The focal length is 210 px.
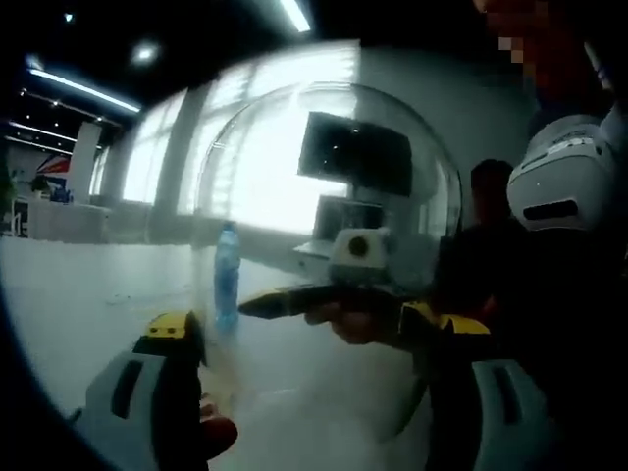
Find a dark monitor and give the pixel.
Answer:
[356, 153]

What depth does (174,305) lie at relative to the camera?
38.1cm

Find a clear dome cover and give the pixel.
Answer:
(324,196)

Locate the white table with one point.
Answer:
(88, 284)

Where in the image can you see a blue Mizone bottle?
[228, 274]

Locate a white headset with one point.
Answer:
(565, 182)
